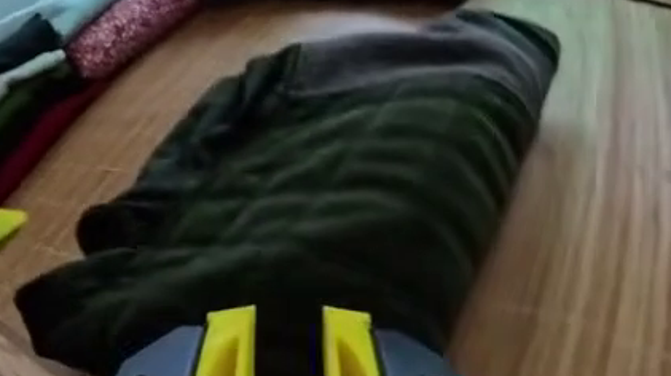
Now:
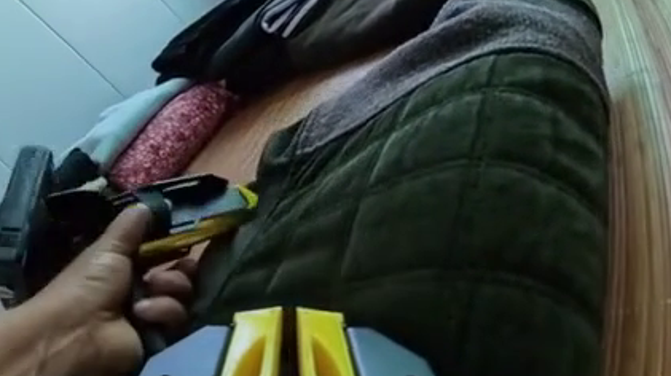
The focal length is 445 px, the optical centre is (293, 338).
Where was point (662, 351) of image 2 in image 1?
[551, 346]
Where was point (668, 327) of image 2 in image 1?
[559, 332]
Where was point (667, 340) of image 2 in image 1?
[556, 340]
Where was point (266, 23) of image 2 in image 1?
out of view
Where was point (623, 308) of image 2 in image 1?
[533, 311]
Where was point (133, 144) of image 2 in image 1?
[96, 20]
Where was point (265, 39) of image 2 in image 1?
out of view
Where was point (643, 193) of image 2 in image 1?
[568, 231]
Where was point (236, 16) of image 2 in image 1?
out of view
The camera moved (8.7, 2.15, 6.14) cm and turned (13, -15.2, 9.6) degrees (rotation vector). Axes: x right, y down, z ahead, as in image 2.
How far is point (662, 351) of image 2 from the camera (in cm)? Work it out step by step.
Match in image 1: (551, 346)
Lens distortion: too large to triangulate
Estimated depth: about 16.3 cm
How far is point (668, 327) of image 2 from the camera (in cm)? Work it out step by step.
Match in image 1: (559, 332)
Lens distortion: too large to triangulate
Estimated depth: about 16.6 cm
